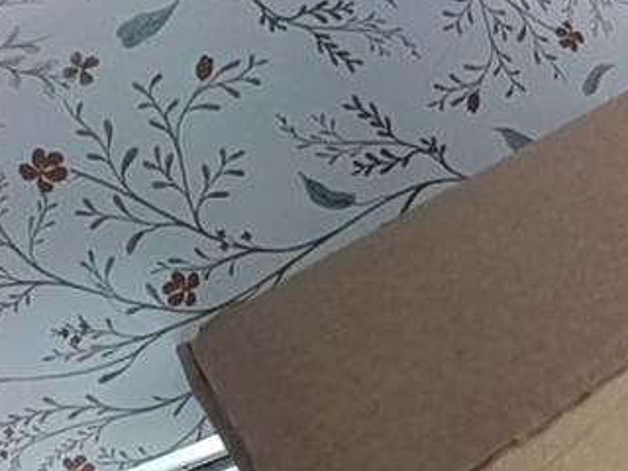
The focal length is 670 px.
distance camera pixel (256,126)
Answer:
29.1 cm
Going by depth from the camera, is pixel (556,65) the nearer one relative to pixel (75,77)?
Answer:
Nope
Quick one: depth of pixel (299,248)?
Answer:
29.6 cm
